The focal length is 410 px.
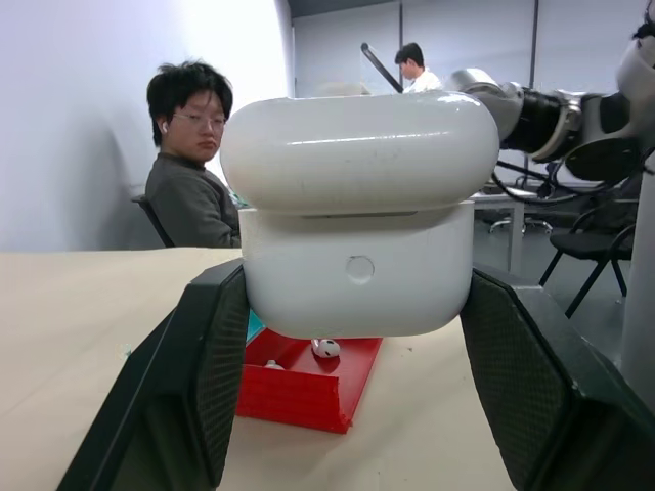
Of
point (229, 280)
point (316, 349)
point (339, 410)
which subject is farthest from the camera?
point (316, 349)

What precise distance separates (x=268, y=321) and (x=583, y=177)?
37.9 centimetres

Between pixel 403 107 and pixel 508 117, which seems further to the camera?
pixel 508 117

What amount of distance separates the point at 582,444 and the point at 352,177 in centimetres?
5.6

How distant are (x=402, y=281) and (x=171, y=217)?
928 millimetres

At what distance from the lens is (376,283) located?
3.30 inches

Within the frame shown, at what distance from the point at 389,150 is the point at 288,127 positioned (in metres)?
0.019

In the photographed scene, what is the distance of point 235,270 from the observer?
9.0 centimetres

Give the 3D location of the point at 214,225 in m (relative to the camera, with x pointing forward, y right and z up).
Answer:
(0.934, -0.253, 0.051)

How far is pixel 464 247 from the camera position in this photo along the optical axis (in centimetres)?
8.5

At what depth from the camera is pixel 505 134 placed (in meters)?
0.343

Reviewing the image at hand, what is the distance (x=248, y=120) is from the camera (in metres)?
0.075

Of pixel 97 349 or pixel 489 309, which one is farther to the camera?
pixel 97 349

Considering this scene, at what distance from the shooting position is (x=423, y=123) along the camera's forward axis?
2.85 inches

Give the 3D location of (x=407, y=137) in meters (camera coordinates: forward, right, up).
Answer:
(0.072, 0.015, 0.020)

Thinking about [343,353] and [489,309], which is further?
[343,353]

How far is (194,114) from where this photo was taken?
39.49 inches

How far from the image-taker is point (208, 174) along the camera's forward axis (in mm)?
1055

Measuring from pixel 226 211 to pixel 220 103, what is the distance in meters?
0.278

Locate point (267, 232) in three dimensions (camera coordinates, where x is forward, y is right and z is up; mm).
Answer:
(85, -12, 3)

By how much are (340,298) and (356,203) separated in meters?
0.022

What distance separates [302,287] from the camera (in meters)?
0.086

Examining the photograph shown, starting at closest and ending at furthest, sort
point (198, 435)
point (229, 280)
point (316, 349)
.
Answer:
point (198, 435) < point (229, 280) < point (316, 349)
